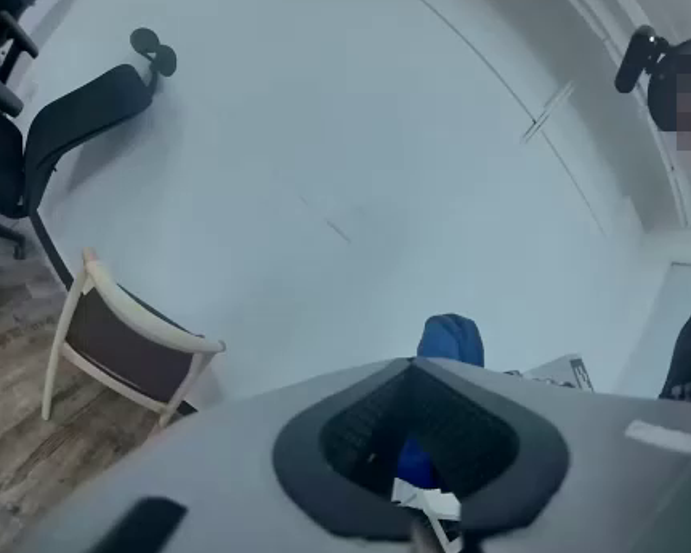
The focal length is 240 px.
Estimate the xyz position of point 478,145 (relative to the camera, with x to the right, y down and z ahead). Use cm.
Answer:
(58.4, -59.5, 87.9)

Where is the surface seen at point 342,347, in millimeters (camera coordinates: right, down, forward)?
(-17, 284, 981)

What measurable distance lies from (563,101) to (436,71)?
89.0 cm

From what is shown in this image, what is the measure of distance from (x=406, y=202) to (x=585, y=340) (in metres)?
1.441

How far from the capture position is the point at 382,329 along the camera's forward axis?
0.974m

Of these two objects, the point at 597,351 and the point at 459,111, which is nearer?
the point at 459,111

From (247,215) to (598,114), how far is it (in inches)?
87.21

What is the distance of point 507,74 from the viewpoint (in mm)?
828

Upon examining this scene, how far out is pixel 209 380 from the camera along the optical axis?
992 mm

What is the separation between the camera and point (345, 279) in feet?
3.086

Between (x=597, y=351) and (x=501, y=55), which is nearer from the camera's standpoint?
(x=501, y=55)

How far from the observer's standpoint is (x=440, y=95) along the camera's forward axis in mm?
845

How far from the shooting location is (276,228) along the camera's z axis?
904mm

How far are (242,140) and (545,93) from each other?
5.312 feet

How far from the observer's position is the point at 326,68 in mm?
815

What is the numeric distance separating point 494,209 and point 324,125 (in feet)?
2.685

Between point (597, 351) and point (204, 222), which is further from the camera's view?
point (597, 351)

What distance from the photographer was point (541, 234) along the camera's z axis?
937 millimetres

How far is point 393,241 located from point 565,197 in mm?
1020

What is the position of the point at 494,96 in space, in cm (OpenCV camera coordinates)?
(70.7, -89.6, 84.9)

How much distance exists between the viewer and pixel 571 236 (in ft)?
3.105
